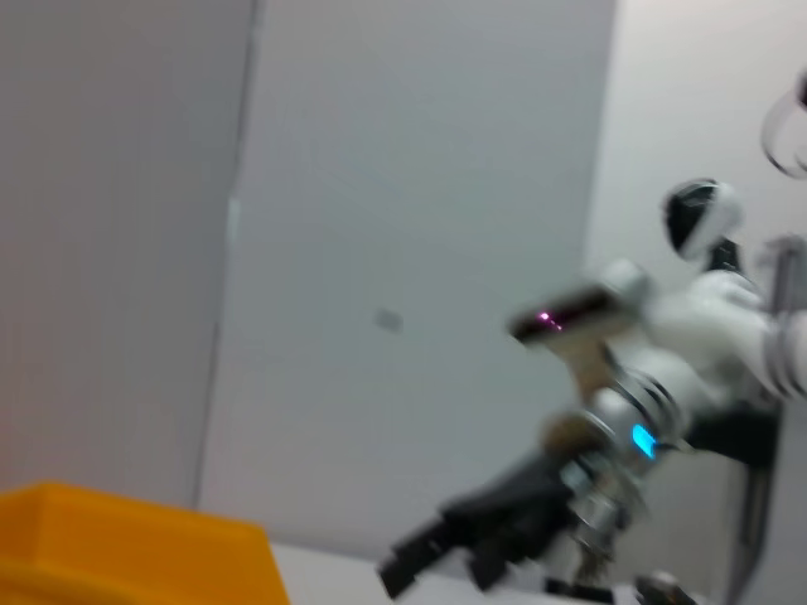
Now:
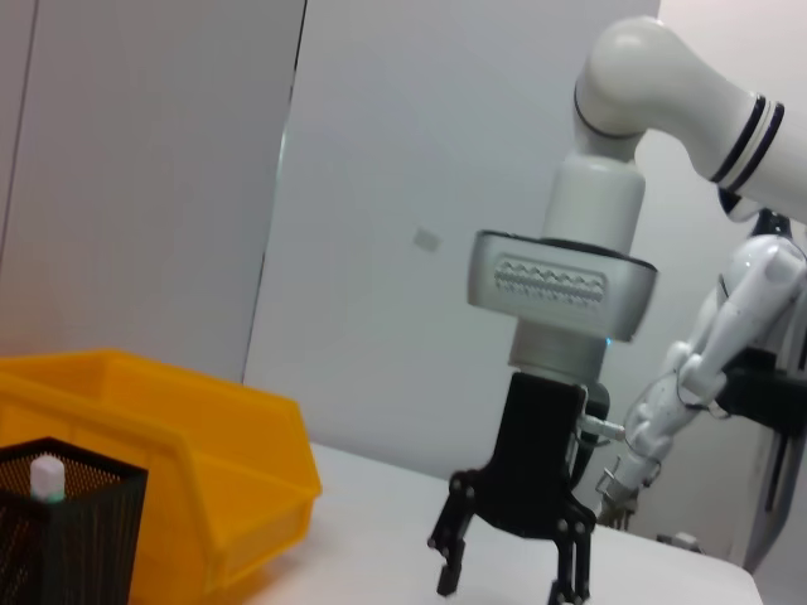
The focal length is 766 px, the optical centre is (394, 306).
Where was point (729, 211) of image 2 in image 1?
[675, 246]
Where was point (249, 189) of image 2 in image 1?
[192, 278]
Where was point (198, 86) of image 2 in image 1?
[130, 179]
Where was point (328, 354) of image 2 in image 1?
[290, 446]
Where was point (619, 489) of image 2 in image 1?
[595, 535]
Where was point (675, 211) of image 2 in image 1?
[621, 248]
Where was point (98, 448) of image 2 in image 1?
out of view
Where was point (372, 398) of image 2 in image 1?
[341, 490]
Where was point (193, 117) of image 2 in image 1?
[127, 212]
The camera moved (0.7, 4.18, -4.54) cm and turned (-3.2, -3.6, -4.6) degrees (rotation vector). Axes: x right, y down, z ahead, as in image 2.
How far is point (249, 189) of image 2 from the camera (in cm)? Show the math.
Same point in image 1: (192, 278)
Lens distortion: small
Without the rotation = (192, 278) rotated by (3.2, 3.6, 4.6) degrees = (246, 222)
Shift in y = 222 - 189 = 33 px
Pixels from centre = 222 - 306 = -84 px
Depth = (focal length * move down - pixels from centre * move ahead) / shift = (766 * 4.18 - (-84) * (-4.54)) / 33 = (3201.88 - 381.36) / 33 = 2820.52 / 33 = 85.5 cm
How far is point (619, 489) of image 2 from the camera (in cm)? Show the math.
Same point in image 1: (595, 535)
Lens distortion: small
Without the rotation = (595, 535) rotated by (3.2, 3.6, 4.6) degrees = (626, 510)
Shift in y = 510 - 489 = 21 px
Pixels from centre = 510 - 306 = 204 px
Depth = (focal length * move down - pixels from centre * move ahead) / shift = (766 * 4.18 - 204 * (-4.54)) / 21 = (3201.88 - (-926.16)) / 21 = 4128.04 / 21 = 196.6 cm
